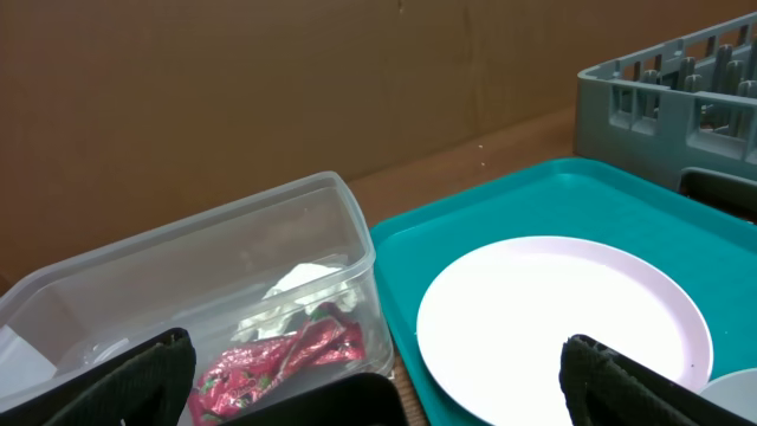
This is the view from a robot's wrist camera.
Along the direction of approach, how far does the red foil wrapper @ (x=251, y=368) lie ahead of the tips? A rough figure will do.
0.14 m.
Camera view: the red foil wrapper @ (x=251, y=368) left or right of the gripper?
Left.
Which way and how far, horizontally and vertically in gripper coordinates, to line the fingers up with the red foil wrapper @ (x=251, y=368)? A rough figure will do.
Left by 0.10 m / down by 0.16 m.
